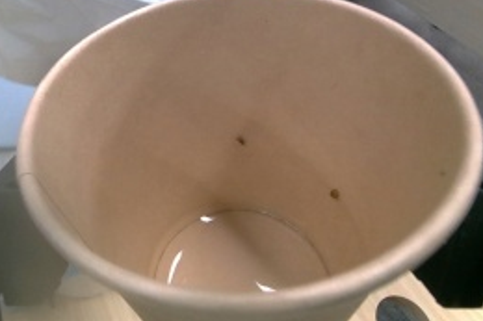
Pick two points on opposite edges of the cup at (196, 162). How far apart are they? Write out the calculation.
True size ≈ 7.1 cm
Endpoints: (15, 162), (482, 162)
Apparent size = 482 - 15 = 467 px
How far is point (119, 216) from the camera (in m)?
0.10
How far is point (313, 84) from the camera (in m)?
0.10
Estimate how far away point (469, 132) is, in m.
0.06
